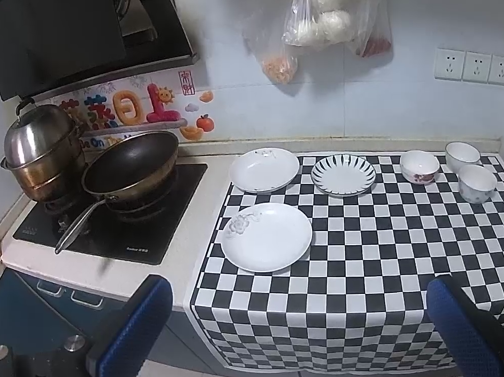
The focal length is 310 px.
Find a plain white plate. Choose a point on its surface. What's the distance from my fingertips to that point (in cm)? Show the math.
Where the fingertips would meet: at (294, 263), depth ≈ 13.1 cm
Plain white plate: at (264, 170), depth ≈ 96.1 cm
Forward = object depth − fingertip depth = 96.1 − 13.1 = 83.0 cm
Right of the fingertips ≈ -9.5 cm
Down from the fingertips ≈ -7.5 cm
Straight-line distance = √(forward² + right² + down²) = √(83.0² + (-9.5)² + (-7.5)²) = 83.9 cm
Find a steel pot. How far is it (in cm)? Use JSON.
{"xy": [42, 156], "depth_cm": 74.3}
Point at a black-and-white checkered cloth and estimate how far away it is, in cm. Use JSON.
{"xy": [397, 247], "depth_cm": 68.2}
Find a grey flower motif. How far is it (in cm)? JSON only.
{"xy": [239, 226], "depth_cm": 76.9}
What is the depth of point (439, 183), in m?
0.836
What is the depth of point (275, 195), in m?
0.862
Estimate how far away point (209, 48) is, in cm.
82.6
